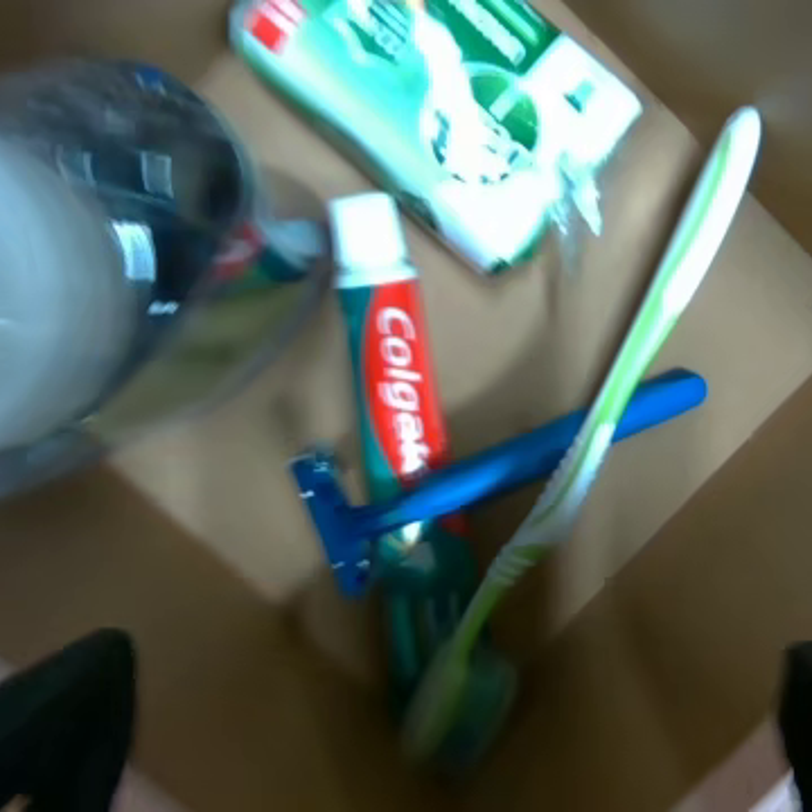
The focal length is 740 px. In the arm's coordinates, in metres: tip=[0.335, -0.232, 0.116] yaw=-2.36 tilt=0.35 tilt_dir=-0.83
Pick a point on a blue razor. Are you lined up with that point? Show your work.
Blue razor: pixel (492, 468)
Where the gripper would land: (452, 500)
Offset right in the picture ≈ 0.011 m
Offset up in the picture ≈ 0.008 m
Picture right, in the arm's axes = (cos(yaw), sin(yaw)) = (cos(-2.36), sin(-2.36)) = (-0.710, -0.704)
Picture up, in the arm's axes = (-sin(yaw), cos(yaw)) = (0.704, -0.710)
Move = offset right × picture right + offset up × picture up = 0.011 × (-0.710, -0.704) + 0.008 × (0.704, -0.710) = (-0.002, -0.013) m
New position = tip + move = (0.335, -0.232) + (-0.002, -0.013) = (0.333, -0.245) m
Distance to move = √((-0.002)² + (-0.013)²) = 0.013 m
Lined up (within 0.02 m)? 0.013 < 0.02, so yes
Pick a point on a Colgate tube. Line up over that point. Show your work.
Colgate tube: pixel (389, 364)
Where the gripper would land: (452, 500)
Offset right in the picture ≈ -0.016 m
Offset up in the picture ≈ 0.035 m
Picture right, in the arm's axes = (cos(yaw), sin(yaw)) = (cos(-2.36), sin(-2.36)) = (-0.710, -0.704)
Picture up, in the arm's axes = (-sin(yaw), cos(yaw)) = (0.704, -0.710)
Move = offset right × picture right + offset up × picture up = -0.016 × (-0.710, -0.704) + 0.035 × (0.704, -0.710) = (0.036, -0.014) m
New position = tip + move = (0.335, -0.232) + (0.036, -0.014) = (0.371, -0.246) m
Distance to move = √(0.036² + (-0.014)²) = 0.039 m
Already lined up (within 0.02 m)? 0.039 ≥ 0.02, so no
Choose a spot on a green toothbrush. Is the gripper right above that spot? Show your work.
Green toothbrush: pixel (630, 373)
Where the gripper would land: (452, 500)
Offset right in the picture ≈ 0.044 m
Offset up in the picture ≈ 0.033 m
Picture right, in the arm's axes = (cos(yaw), sin(yaw)) = (cos(-2.36), sin(-2.36)) = (-0.710, -0.704)
Picture up, in the arm's axes = (-sin(yaw), cos(yaw)) = (0.704, -0.710)
Move = offset right × picture right + offset up × picture up = 0.044 × (-0.710, -0.704) + 0.033 × (0.704, -0.710) = (-0.008, -0.054) m
New position = tip + move = (0.335, -0.232) + (-0.008, -0.054) = (0.327, -0.286) m
Distance to move = √((-0.008)² + (-0.054)²) = 0.055 m
Lined up (within 0.02 m)? 0.055 ≥ 0.02, so no
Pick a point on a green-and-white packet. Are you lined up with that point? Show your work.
Green-and-white packet: pixel (449, 102)
Where the gripper would land: (452, 500)
Offset right in the picture ≈ -0.002 m
Offset up in the picture ≈ 0.098 m
Picture right, in the arm's axes = (cos(yaw), sin(yaw)) = (cos(-2.36), sin(-2.36)) = (-0.710, -0.704)
Picture up, in the arm's axes = (-sin(yaw), cos(yaw)) = (0.704, -0.710)
Move = offset right × picture right + offset up × picture up = -0.002 × (-0.710, -0.704) + 0.098 × (0.704, -0.710) = (0.070, -0.068) m
New position = tip + move = (0.335, -0.232) + (0.070, -0.068) = (0.405, -0.300) m
Distance to move = √(0.070² + (-0.068)²) = 0.098 m
Lined up (within 0.02 m)? 0.098 ≥ 0.02, so no
